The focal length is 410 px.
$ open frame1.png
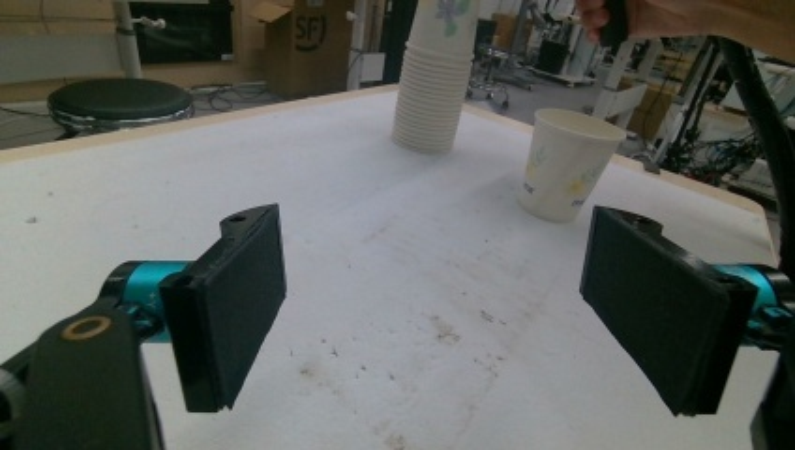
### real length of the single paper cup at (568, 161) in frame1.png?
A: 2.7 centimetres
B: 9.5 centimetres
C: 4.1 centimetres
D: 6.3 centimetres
B

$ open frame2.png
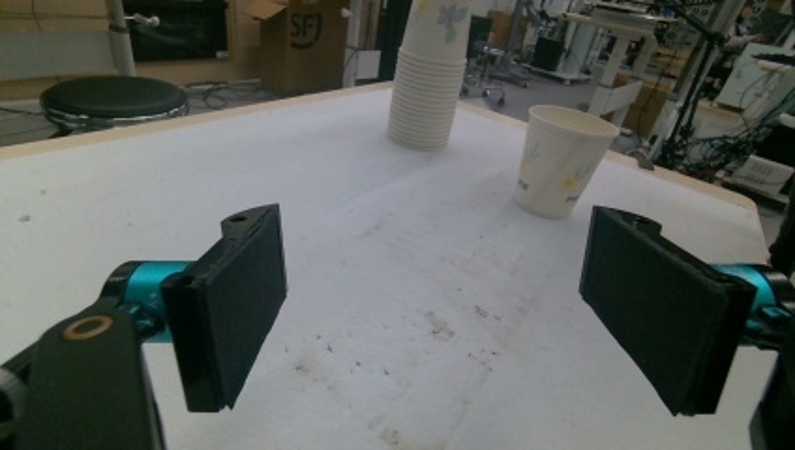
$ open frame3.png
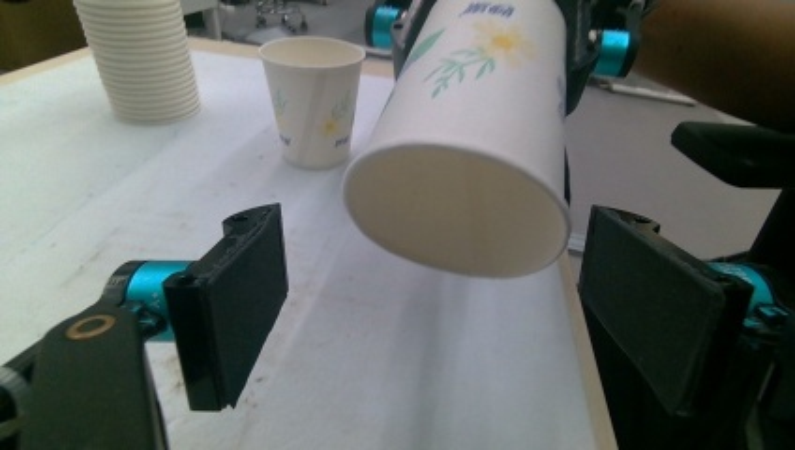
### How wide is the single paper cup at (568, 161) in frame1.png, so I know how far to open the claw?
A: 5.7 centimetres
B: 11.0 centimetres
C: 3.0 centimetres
A

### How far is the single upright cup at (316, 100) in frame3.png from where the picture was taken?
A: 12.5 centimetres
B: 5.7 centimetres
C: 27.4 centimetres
C

